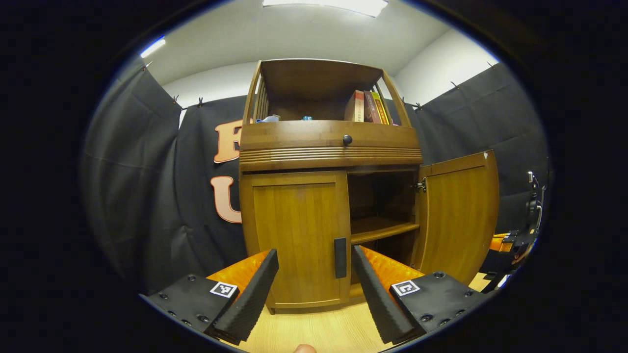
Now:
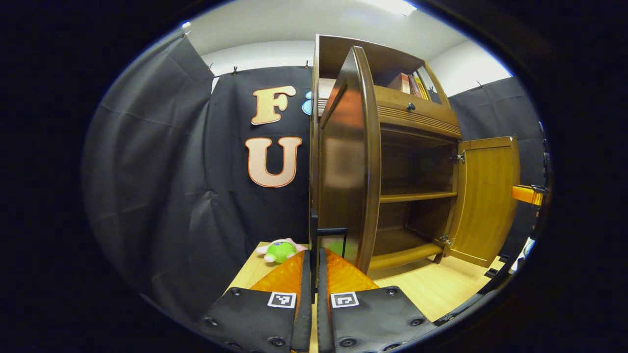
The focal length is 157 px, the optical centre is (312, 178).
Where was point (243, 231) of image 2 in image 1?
[220, 259]
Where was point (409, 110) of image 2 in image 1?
[345, 144]
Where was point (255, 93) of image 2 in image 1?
[217, 128]
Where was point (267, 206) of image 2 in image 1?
[237, 239]
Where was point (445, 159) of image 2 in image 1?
[407, 186]
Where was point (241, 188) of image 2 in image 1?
[212, 223]
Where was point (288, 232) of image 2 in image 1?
hidden
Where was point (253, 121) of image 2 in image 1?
[215, 159]
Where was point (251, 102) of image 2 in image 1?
[214, 138]
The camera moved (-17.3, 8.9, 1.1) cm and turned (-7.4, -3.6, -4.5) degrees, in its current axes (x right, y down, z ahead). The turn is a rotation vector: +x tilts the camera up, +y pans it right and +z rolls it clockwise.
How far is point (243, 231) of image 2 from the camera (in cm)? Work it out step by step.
In image 1: (220, 259)
Lens distortion: too large to triangulate
Estimated depth ≈ 90.5 cm
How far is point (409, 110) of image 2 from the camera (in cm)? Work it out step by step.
In image 1: (345, 144)
Lens distortion: too large to triangulate
Estimated depth ≈ 37.4 cm
